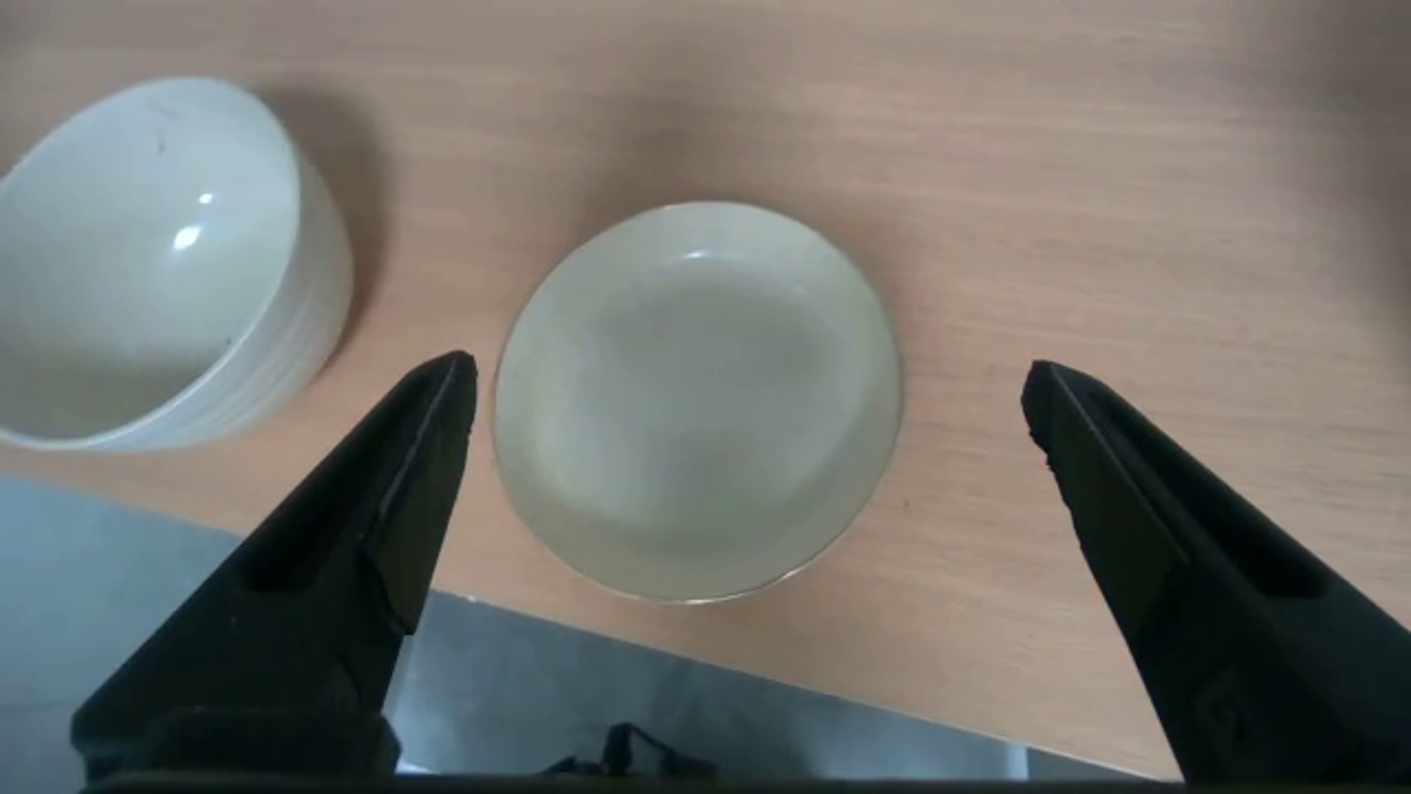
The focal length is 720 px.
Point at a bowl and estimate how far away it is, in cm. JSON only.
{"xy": [153, 254], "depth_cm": 32.2}
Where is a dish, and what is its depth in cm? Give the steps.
Pixel: (697, 398)
Endpoints: (494, 402), (900, 402)
Apparent size = 900 - 494 = 406 px
True size ≈ 14.7 cm
Distance from the camera = focal length × true size / apparent size = 720 × 14.7 / 406 = 26.1 cm
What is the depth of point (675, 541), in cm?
25.9
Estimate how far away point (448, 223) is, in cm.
33.9
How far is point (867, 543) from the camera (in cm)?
25.7
